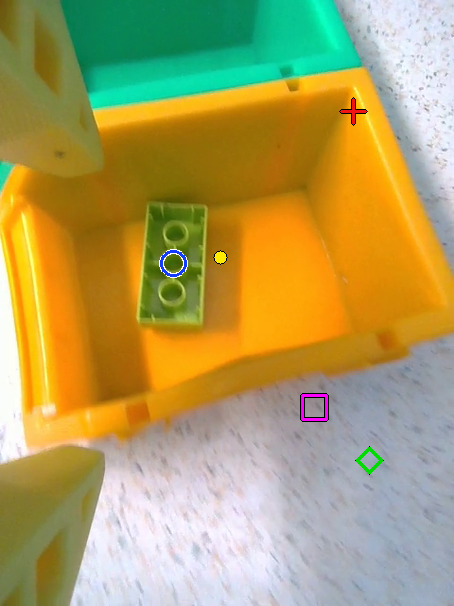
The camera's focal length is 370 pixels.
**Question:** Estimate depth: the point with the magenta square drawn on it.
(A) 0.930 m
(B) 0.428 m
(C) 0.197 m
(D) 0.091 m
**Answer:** C

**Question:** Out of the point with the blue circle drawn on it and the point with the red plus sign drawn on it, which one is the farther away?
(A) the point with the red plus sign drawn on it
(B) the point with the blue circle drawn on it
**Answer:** B

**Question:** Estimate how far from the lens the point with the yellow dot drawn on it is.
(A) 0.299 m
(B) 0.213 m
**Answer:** B

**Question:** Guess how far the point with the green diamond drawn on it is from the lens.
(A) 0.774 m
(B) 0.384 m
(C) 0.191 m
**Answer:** C

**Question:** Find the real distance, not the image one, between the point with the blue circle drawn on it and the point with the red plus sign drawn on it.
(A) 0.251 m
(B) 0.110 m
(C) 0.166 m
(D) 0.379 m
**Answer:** B

